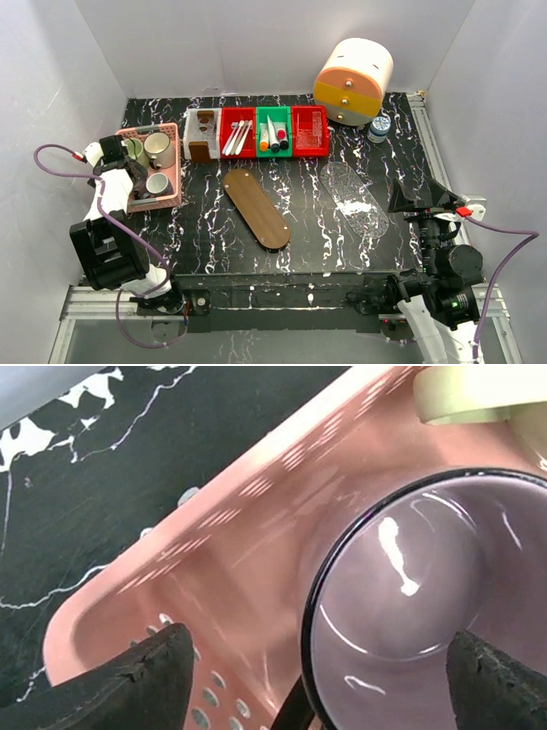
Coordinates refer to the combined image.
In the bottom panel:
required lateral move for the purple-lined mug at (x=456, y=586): right
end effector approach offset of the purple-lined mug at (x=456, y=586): 56 mm
